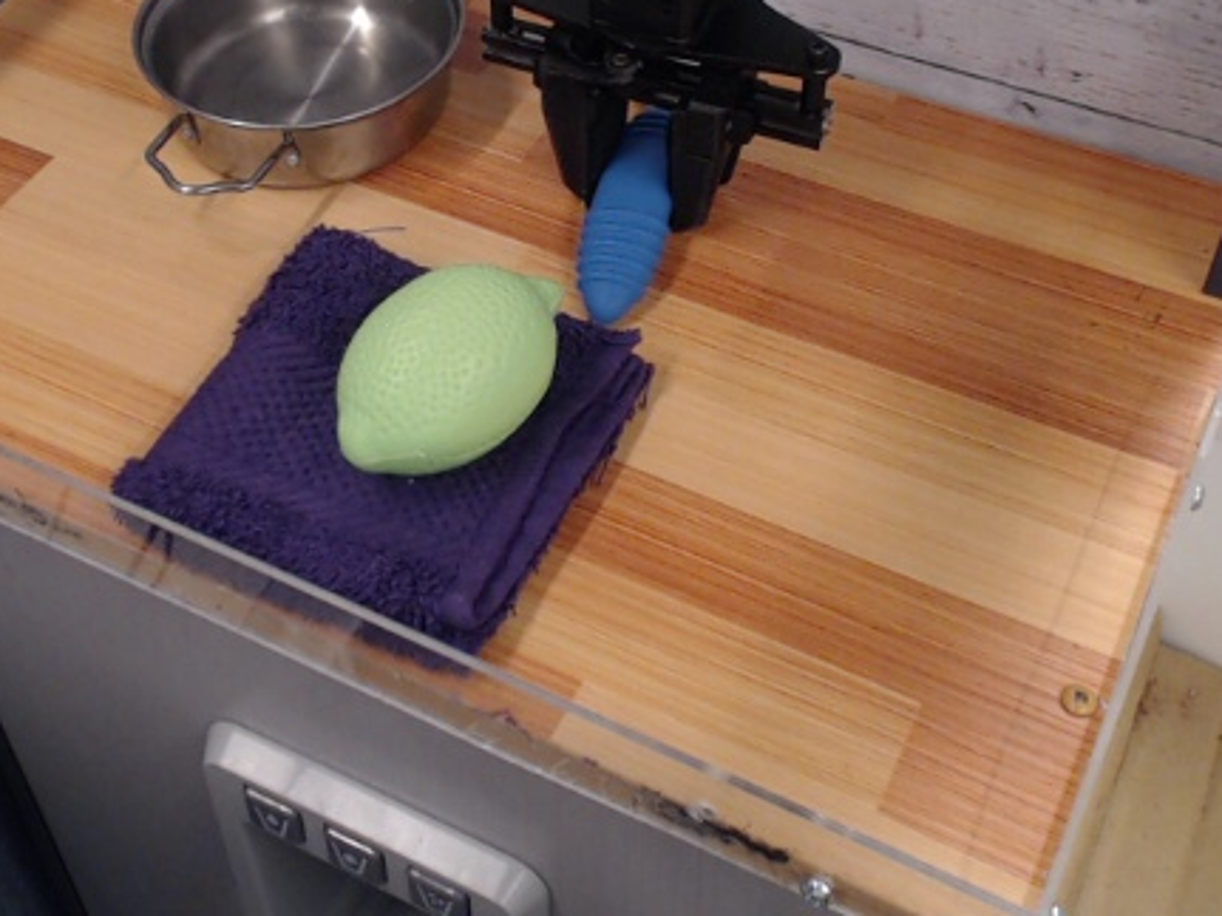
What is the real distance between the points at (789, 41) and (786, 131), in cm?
2.5
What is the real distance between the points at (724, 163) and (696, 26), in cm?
3.9
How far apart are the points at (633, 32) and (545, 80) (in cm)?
3.4
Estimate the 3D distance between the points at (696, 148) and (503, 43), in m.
0.065
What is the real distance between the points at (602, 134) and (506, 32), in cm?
4.1
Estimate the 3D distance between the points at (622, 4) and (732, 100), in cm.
4.0
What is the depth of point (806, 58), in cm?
44.9
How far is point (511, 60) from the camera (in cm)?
49.3
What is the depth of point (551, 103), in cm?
48.4
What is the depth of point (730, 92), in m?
0.462
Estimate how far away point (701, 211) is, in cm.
48.6
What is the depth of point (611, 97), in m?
0.499
